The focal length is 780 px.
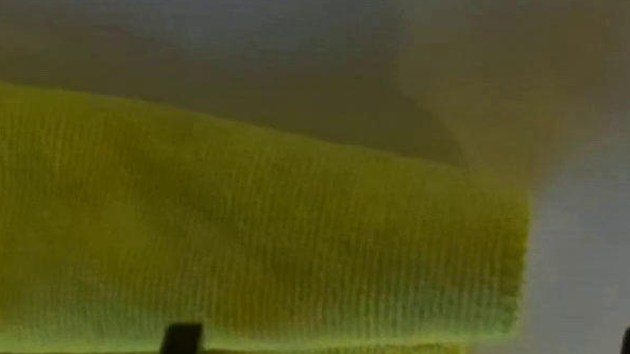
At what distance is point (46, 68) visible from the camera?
0.18m

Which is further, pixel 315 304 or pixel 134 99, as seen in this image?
pixel 134 99

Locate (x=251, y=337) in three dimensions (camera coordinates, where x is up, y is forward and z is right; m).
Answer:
(-0.035, 0.168, -0.014)

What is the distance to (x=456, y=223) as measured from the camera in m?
0.16

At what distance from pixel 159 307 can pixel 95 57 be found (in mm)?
61

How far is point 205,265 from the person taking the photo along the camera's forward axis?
0.17 meters

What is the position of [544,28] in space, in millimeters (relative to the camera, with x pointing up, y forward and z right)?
(30, 167, 47)

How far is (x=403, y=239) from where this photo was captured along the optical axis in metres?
0.16

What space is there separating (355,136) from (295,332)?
0.05 metres

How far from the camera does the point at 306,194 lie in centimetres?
16.3

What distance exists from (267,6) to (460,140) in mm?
52

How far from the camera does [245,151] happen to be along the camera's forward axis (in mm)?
168

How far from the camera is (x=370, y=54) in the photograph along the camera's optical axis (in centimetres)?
17.4

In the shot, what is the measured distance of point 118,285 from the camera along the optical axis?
0.17 meters

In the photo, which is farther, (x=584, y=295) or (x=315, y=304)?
(x=584, y=295)

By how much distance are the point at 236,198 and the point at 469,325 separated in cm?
5.5

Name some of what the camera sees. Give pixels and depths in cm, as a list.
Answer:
- cloth [60,207]: 17.3 cm
